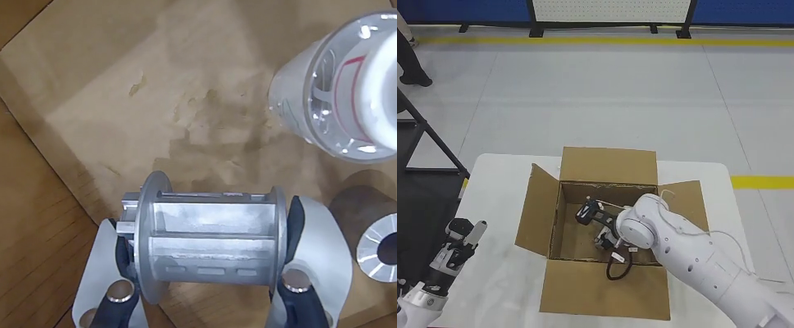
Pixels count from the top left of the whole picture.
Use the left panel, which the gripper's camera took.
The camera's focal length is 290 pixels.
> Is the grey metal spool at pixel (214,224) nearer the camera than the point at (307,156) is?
yes
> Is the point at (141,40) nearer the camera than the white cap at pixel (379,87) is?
no
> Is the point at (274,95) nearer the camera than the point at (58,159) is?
yes
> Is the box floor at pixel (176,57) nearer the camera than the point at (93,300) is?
no
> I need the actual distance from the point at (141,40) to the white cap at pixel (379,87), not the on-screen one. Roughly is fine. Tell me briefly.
Straight line: 0.14 m.
